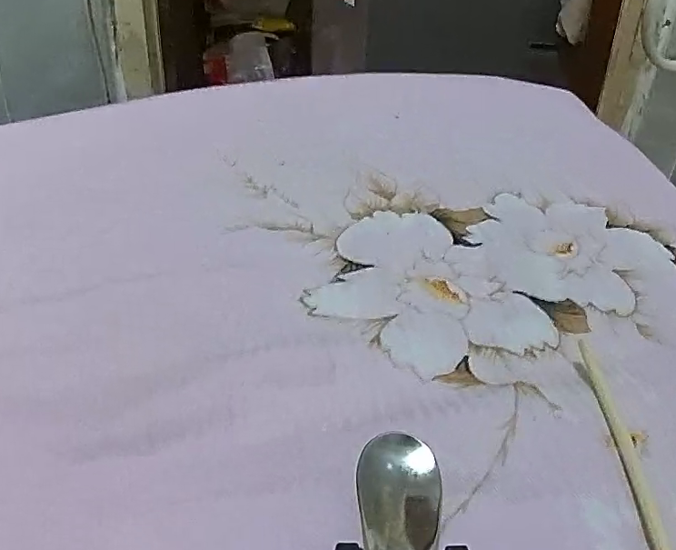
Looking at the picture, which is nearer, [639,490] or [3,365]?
[639,490]

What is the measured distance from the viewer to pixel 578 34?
99.3cm

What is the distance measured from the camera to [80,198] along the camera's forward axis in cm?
27.1

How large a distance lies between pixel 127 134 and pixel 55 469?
0.232m

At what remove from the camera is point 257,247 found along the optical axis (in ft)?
0.770

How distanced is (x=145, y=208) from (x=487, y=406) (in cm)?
18.6

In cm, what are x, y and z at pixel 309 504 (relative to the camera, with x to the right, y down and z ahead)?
(-0.8, 6.0, 13.9)

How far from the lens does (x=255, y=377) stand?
17.6 cm

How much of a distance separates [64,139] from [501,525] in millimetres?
329

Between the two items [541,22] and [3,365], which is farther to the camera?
[541,22]

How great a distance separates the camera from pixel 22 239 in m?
0.246

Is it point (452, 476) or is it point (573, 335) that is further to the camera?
point (573, 335)

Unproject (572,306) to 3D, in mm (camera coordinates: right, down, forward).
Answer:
(91, 10, 206)

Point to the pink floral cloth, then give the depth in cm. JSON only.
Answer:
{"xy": [89, 346], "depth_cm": 18.9}

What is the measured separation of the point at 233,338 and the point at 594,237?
17.1cm

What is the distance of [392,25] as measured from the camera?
3.335ft

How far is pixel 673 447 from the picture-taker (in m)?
0.147

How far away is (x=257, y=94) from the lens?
360mm

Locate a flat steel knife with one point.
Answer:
(398, 485)
